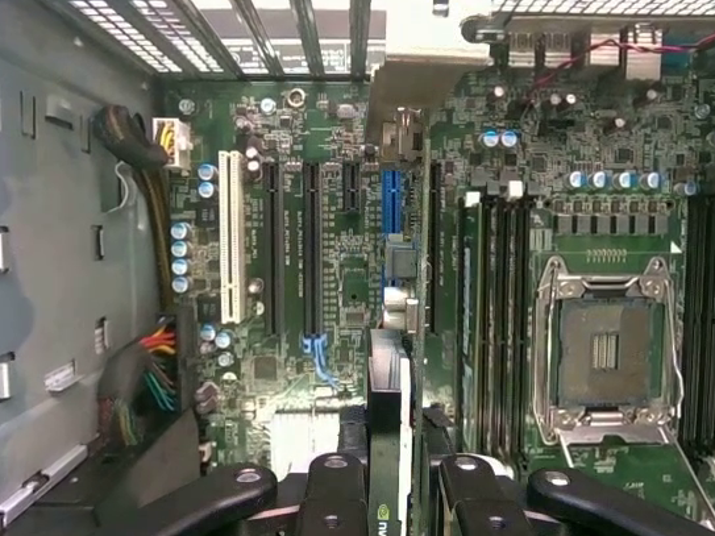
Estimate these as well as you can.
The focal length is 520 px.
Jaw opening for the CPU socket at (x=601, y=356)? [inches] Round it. The CPU socket at (x=601, y=356) is approximately 3 in in width.
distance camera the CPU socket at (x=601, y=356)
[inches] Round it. The estimated depth of the CPU socket at (x=601, y=356) from the camera is 11 in.
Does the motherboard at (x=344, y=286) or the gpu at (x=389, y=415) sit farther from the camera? Seen from the camera, of the motherboard at (x=344, y=286) and the gpu at (x=389, y=415) the further one is the motherboard.
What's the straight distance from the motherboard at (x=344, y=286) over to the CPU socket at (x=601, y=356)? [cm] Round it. The segment joining the motherboard at (x=344, y=286) and the CPU socket at (x=601, y=356) has a length of 14 cm.
